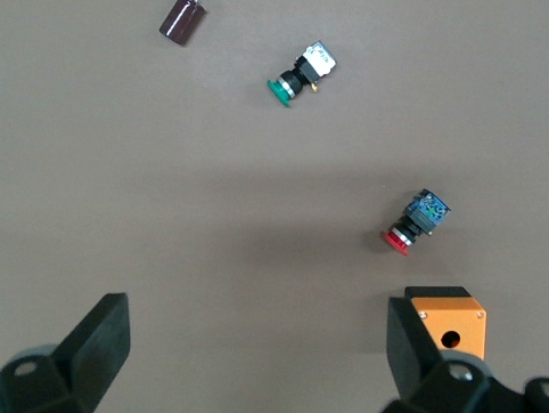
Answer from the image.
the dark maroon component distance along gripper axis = 35 centimeters.
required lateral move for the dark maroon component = Left.
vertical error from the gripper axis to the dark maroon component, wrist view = 17 centimeters up.
